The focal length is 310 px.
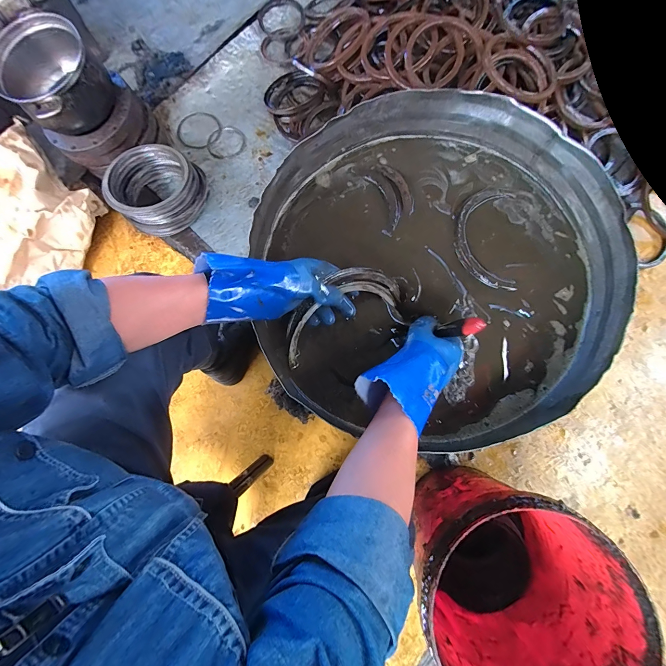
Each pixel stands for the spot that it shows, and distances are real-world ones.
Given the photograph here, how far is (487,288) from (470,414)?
0.213 meters

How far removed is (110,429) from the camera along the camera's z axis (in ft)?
1.325

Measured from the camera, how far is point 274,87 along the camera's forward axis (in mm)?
971

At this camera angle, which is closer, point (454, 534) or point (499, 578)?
point (454, 534)

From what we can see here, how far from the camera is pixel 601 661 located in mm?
457

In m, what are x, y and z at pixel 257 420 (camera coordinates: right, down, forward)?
(-0.196, 0.227, 0.806)

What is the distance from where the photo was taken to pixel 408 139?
0.594 metres

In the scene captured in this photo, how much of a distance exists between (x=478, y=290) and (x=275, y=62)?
3.443ft

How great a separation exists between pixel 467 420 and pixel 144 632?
444mm

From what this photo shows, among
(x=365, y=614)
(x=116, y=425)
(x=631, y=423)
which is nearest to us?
(x=365, y=614)

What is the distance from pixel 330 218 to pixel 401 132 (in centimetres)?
21.3

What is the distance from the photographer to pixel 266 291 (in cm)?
39.9

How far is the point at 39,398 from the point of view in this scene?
263 mm

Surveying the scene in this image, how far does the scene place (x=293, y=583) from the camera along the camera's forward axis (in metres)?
0.237

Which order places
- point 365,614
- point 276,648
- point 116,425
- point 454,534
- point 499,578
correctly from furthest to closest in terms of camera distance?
1. point 499,578
2. point 454,534
3. point 116,425
4. point 365,614
5. point 276,648

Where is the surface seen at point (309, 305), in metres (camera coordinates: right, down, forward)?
(-0.036, -0.042, 0.475)

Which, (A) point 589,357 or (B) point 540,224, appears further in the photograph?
(B) point 540,224

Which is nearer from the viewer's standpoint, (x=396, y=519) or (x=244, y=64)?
(x=396, y=519)

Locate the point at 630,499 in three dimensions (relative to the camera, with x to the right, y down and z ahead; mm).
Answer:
(692, 388, 723)

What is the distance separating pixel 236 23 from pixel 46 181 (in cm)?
83.4

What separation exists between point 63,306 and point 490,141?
0.693m

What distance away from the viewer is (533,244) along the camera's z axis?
1.785 ft

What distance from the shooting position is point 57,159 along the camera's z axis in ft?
3.207
